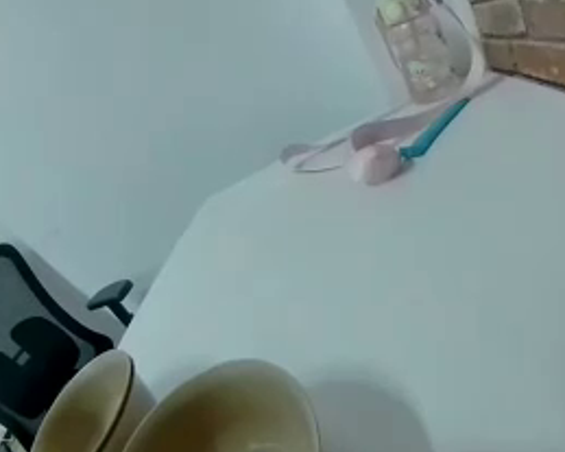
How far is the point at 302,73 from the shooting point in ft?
2.270

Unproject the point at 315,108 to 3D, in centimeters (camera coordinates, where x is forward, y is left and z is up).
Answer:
(71.9, -6.8, 25.8)

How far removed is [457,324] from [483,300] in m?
0.022

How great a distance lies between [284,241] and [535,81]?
1.354 feet

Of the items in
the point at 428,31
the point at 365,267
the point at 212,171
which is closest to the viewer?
the point at 365,267

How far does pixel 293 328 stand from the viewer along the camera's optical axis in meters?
0.226

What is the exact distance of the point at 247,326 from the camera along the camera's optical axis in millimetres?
257

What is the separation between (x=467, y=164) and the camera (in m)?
0.286

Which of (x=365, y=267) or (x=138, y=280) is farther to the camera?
(x=138, y=280)

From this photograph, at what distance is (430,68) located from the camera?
1.519ft

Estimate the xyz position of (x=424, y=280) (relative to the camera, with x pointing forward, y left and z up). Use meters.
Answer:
(0.197, -0.091, -0.033)

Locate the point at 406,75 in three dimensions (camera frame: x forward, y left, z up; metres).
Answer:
(0.495, -0.189, 0.245)

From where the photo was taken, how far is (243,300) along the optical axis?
0.962ft

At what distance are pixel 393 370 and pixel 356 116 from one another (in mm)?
638

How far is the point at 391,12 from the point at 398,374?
1.635 feet

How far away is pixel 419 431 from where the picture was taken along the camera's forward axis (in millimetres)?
120

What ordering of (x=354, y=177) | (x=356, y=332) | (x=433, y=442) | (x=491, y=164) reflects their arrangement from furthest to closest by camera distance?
(x=354, y=177)
(x=491, y=164)
(x=356, y=332)
(x=433, y=442)

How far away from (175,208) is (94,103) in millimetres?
344

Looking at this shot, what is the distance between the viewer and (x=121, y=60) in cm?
73.9

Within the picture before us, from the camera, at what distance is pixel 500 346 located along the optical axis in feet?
0.432

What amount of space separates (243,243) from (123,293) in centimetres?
64.8

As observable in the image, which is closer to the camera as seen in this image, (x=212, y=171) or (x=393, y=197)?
(x=393, y=197)

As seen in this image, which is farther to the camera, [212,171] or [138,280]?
[138,280]
